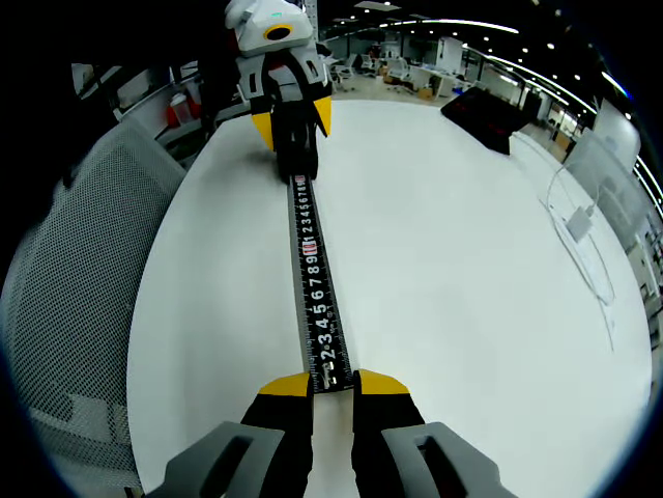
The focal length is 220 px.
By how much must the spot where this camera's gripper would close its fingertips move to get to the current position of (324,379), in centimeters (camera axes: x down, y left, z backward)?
(0.4, 0.9, 1.2)

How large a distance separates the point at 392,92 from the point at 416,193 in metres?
3.663

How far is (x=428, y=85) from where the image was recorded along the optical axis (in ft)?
8.204

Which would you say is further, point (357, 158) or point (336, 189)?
point (357, 158)

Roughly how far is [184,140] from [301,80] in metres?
1.490

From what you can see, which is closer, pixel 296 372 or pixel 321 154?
pixel 296 372

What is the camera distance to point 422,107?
1.451 ft

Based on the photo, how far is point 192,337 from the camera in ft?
0.454

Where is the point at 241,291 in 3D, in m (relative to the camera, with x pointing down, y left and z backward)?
(0.021, 0.073, -0.162)

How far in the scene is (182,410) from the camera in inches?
4.13

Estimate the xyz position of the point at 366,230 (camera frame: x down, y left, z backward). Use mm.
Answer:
(-30, -29, -194)

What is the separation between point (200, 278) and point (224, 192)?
124 mm

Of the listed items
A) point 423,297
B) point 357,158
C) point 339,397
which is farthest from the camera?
point 357,158

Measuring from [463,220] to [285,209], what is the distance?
7.41 inches

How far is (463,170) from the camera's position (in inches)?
10.17

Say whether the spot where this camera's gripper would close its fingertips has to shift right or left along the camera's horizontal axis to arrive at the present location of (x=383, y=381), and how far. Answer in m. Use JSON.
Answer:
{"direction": "right", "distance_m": 0.019}

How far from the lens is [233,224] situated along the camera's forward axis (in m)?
0.203

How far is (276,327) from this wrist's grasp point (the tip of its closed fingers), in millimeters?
52

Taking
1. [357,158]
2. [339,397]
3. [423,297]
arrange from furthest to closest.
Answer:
[357,158] → [423,297] → [339,397]

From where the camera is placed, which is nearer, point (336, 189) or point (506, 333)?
point (506, 333)

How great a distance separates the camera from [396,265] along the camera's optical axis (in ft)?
0.570

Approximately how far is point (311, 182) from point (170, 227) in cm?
17.8

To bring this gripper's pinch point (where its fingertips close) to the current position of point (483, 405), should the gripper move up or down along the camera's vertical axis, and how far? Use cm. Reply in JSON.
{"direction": "down", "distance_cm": 4.1}

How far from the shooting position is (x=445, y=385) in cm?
12.0

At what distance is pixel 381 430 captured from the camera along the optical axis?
56 millimetres

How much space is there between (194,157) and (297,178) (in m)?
1.361

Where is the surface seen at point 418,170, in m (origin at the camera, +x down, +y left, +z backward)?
(-0.120, -0.108, -0.251)
